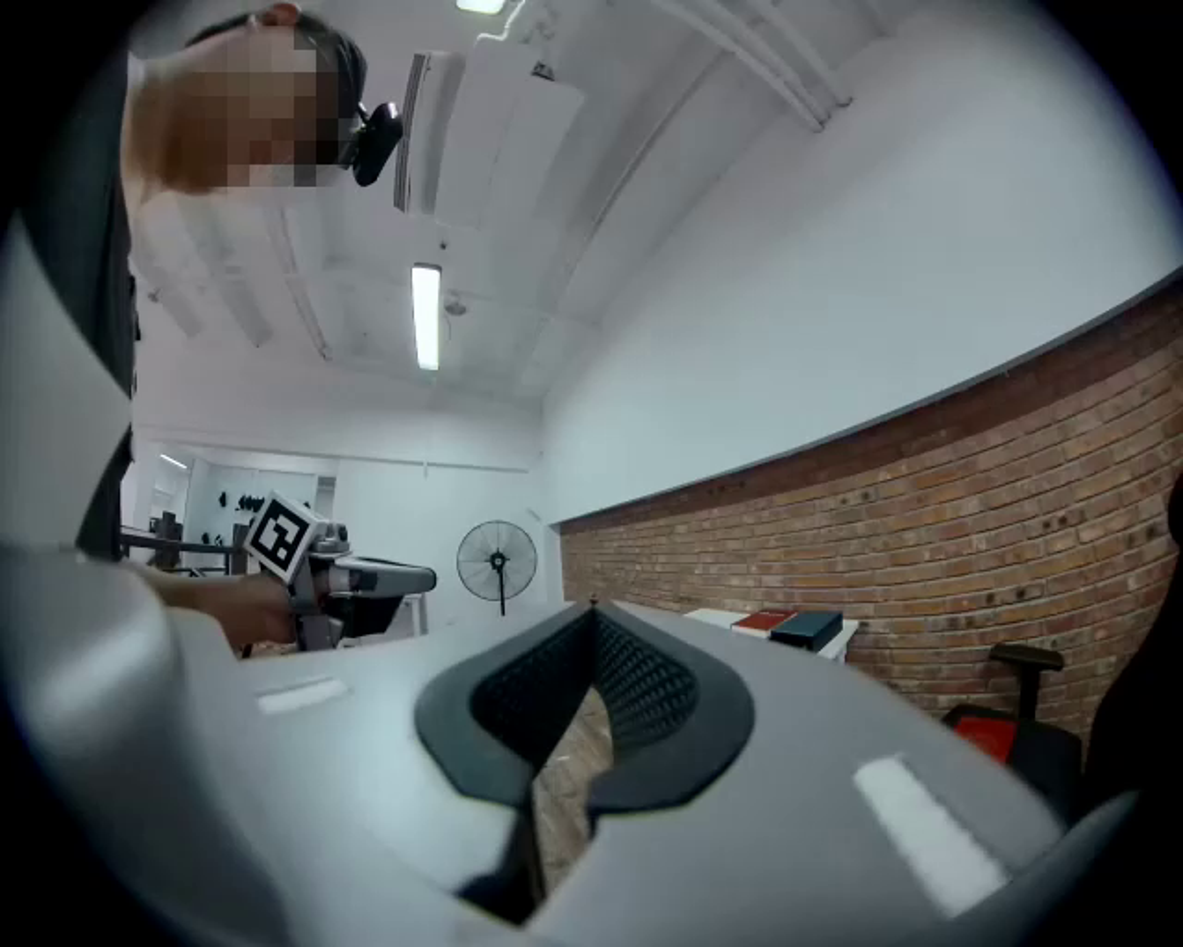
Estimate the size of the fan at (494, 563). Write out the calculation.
Actual size ~ 89.1 cm
Edges: (471, 592), (521, 530)
Size in the image = sqrt((521 - 471)**2 + (592 - 530)**2) = 80 px
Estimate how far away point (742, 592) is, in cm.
120.5
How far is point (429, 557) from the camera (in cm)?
278.5
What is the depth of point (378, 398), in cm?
295.1
